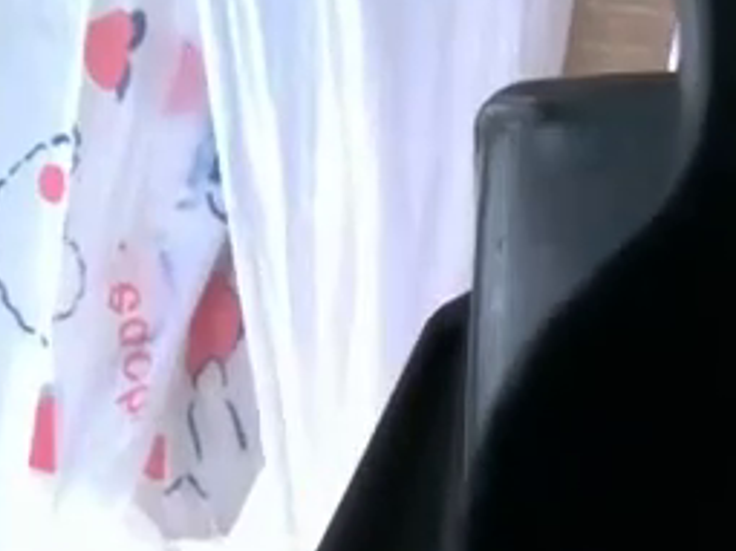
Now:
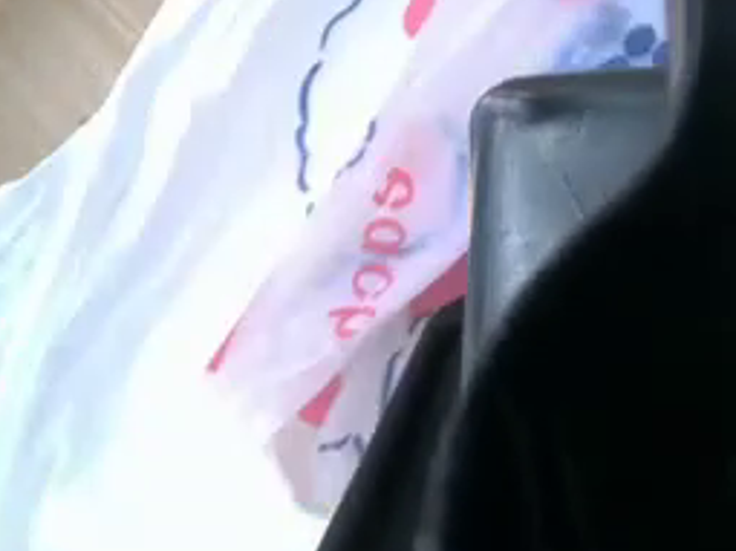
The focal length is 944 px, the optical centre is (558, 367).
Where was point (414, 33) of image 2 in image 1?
[58, 200]
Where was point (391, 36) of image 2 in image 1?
[38, 213]
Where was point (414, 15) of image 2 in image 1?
[51, 189]
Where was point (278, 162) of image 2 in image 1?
out of view
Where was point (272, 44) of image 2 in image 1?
out of view
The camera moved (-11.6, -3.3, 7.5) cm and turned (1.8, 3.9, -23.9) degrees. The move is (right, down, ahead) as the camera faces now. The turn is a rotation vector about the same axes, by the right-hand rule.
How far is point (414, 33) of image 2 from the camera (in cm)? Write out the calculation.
Same point in image 1: (58, 200)
Lens distortion: small
Without the rotation = (58, 200) rotated by (-1.8, -3.9, 23.9) degrees = (89, 18)
Parallax in x = 89 - 414 = -325 px
Pixels from centre = 89 - 558 = -469 px
Depth = (focal length * move right - pixels from centre * move ahead) / parallax = (944 * (-11.6) - (-469) * 7.5) / (-325) = (-10950.4 - (-3517.5)) / (-325) = -7432.9 / (-325) = 22.9 cm
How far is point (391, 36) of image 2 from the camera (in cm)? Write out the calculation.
Same point in image 1: (38, 213)
Lens distortion: small
Without the rotation = (38, 213) rotated by (-1.8, -3.9, 23.9) degrees = (63, 21)
Parallax in x = 63 - 391 = -328 px
Pixels from centre = 63 - 558 = -495 px
Depth = (focal length * move right - pixels from centre * move ahead) / parallax = (944 * (-11.6) - (-495) * 7.5) / (-328) = (-10950.4 - (-3712.5)) / (-328) = -7237.9 / (-328) = 22.1 cm
